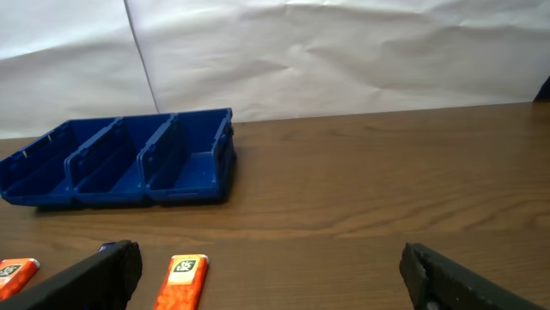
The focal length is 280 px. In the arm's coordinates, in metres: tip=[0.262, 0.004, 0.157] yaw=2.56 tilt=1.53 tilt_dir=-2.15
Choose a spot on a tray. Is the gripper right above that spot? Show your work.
Tray: at (121, 159)
Going straight down, the gripper lands: below the image
Error right in the image ≈ -0.272 m
Error up in the image ≈ 0.324 m
Image right, in the arm's axes = (cos(yaw), sin(yaw)) = (cos(2.56), sin(2.56)) = (-0.836, 0.549)
Image up, in the arm's axes = (-sin(yaw), cos(yaw)) = (-0.549, -0.836)
Move = error right × image right + error up × image up = -0.272 × (-0.836, 0.549) + 0.324 × (-0.549, -0.836) = (0.050, -0.420) m
New position = tip + move = (0.262, 0.004) + (0.050, -0.420) = (0.312, -0.416) m
Length of the move = √(0.050² + (-0.420)²) = 0.423 m
Lined up (within 0.02 m)? 0.423 ≥ 0.02, so no
